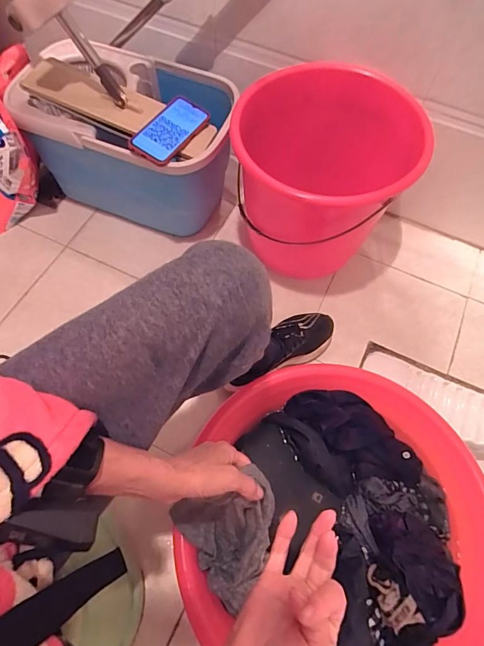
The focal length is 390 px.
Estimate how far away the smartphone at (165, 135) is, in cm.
72.7
